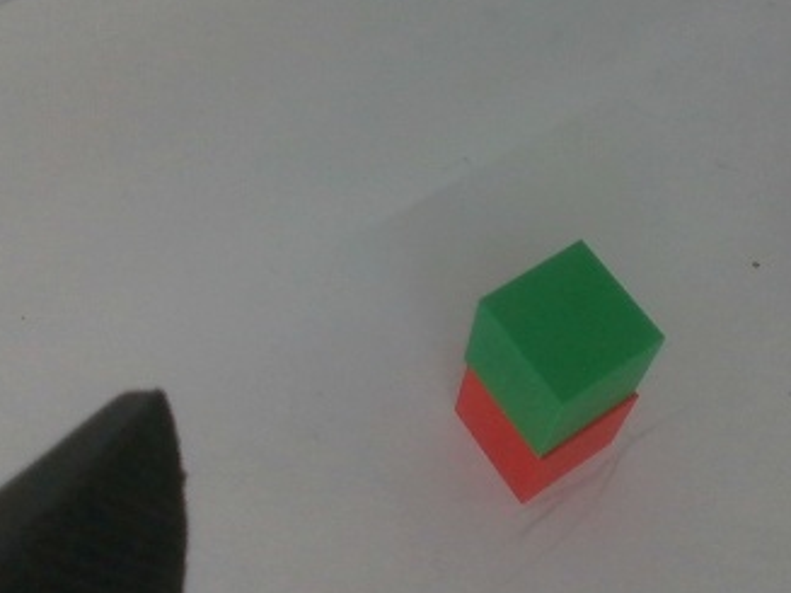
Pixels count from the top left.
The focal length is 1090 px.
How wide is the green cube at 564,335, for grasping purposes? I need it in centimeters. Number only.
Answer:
6.8
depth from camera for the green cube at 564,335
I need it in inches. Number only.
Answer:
15.7
